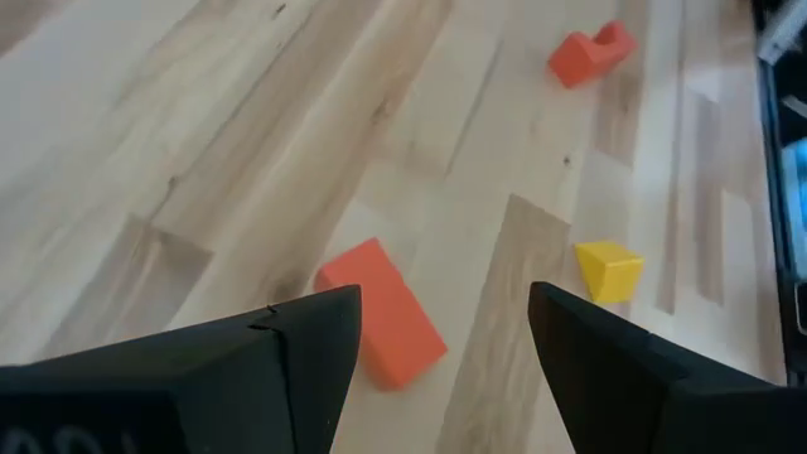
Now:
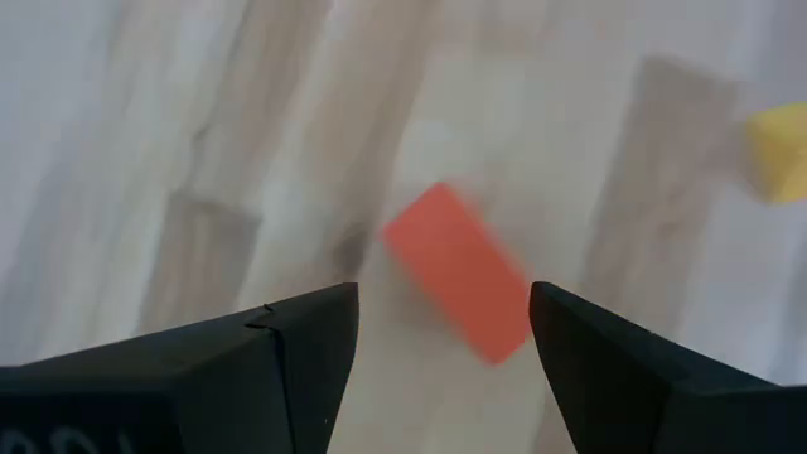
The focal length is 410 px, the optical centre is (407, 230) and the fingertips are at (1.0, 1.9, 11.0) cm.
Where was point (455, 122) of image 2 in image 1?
[384, 211]
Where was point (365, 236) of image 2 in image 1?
[298, 283]
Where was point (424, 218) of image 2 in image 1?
[358, 261]
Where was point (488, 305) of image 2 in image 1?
[403, 337]
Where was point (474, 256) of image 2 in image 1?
[395, 297]
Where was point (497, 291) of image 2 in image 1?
[411, 327]
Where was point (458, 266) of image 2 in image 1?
[381, 302]
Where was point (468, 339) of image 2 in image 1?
[384, 362]
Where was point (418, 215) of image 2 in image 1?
[354, 257]
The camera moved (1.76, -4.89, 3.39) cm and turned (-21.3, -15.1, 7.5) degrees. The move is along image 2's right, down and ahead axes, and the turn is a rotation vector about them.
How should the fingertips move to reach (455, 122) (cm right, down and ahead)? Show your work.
In image 1: (384, 211)
Lens distortion: small
Without the rotation = (384, 211) rotated by (21.3, 15.1, -7.5) degrees = (484, 41)
Disparity in y = 41 - 122 = -81 px
Pixels from centre = 41 - 230 = -189 px
Depth = (focal length · move down - pixels from centre · move ahead) / disparity = (410 · (-4.89) - (-189) · 3.39) / (-81) = (-2004.9 - (-640.71)) / (-81) = -1364.19 / (-81) = 16.8 cm
Right of the camera = (x - centre x) · depth / focal length = (455 - 407) · 16.8 / 410 = 2.0 cm
Down from the camera = (y - centre y) · depth / focal length = (122 - 230) · 16.8 / 410 = -4.4 cm
From the fingertips = (right, down, depth) - fingertips = (2.0, -4.4, 16.8) - (1.0, 1.9, 11.0) = (1.0, -6.3, 5.8) cm
Between the fingers? no
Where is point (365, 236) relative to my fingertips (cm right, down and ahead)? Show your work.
In image 1: (298, 283)
Lens distortion: small
Without the rotation = (298, 283) rotated by (21.3, 15.1, -7.5) degrees = (406, 135)
Disparity in y = 135 - 236 = -101 px
Pixels from centre = 135 - 230 = -95 px
Depth = (focal length · move down - pixels from centre · move ahead) / disparity = (410 · (-4.89) - (-95) · 3.39) / (-101) = (-2004.9 - (-322.05)) / (-101) = -1682.85 / (-101) = 16.7 cm
Right of the camera = (x - centre x) · depth / focal length = (365 - 407) · 16.7 / 410 = -1.7 cm
Down from the camera = (y - centre y) · depth / focal length = (236 - 230) · 16.7 / 410 = 0.2 cm
From the fingertips = (right, down, depth) - fingertips = (-1.7, 0.2, 16.7) - (1.0, 1.9, 11.0) = (-2.7, -1.7, 5.7) cm
Between the fingers? no
